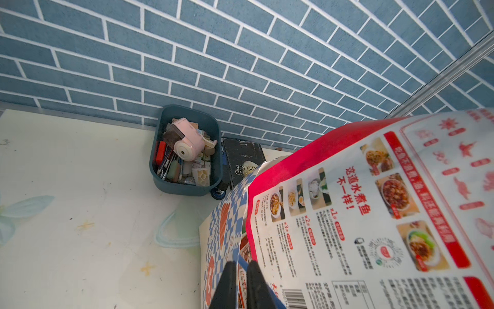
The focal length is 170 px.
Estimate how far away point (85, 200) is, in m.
0.344
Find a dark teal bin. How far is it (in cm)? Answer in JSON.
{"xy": [172, 112], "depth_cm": 49.0}
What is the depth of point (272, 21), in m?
0.370
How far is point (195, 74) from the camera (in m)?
0.433
